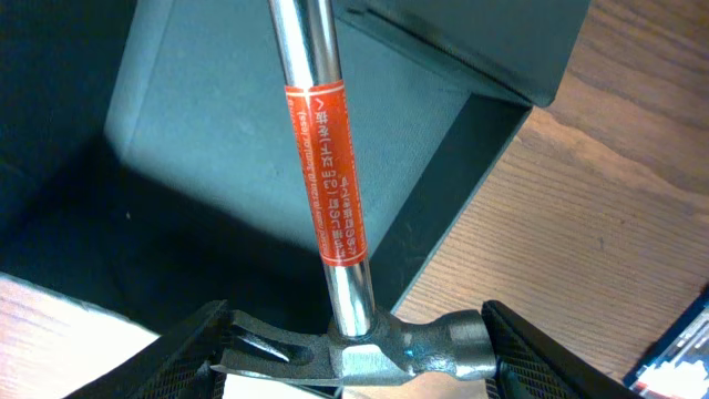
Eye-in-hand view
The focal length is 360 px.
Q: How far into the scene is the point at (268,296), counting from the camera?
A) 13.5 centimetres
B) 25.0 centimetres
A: B
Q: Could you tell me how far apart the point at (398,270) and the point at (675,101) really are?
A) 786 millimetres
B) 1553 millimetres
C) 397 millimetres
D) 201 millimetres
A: D
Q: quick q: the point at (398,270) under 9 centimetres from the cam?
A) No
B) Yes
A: A
